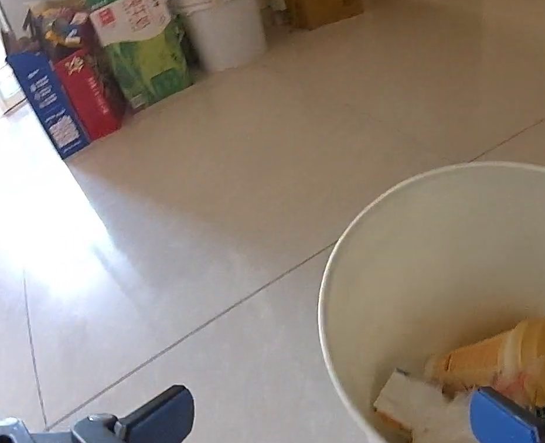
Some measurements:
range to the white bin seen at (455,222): 31 cm
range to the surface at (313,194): 73 cm
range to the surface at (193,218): 77 cm
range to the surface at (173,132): 105 cm
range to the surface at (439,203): 30 cm
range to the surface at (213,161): 89 cm
